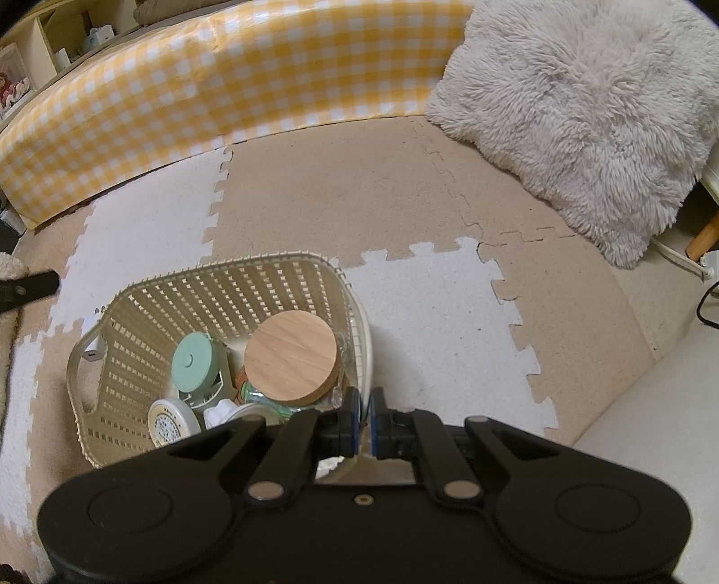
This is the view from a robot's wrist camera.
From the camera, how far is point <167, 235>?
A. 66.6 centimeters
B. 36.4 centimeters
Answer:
B
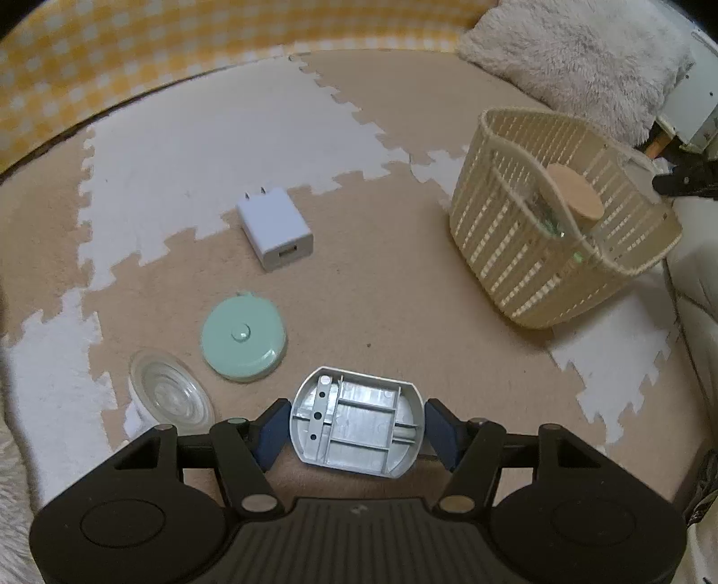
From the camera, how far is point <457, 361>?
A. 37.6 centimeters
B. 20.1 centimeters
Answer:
B
